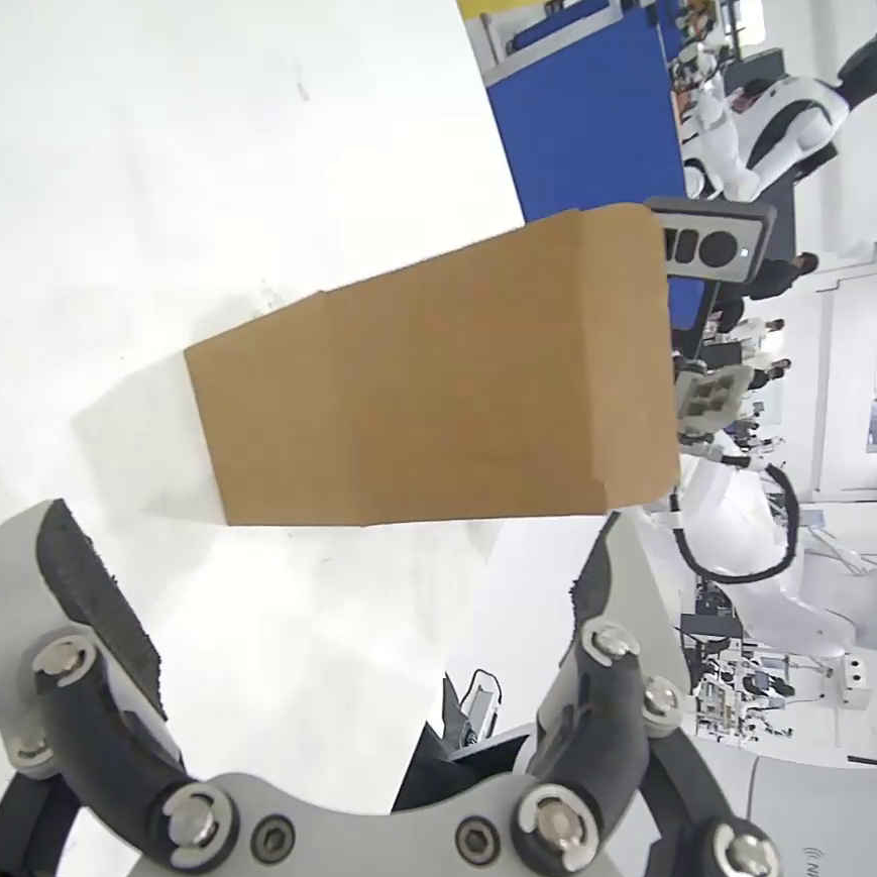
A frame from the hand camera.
**Question:** I'm curious how wide the carton @ [442, 393] is. Tell me briefly.
**Answer:** 76 millimeters

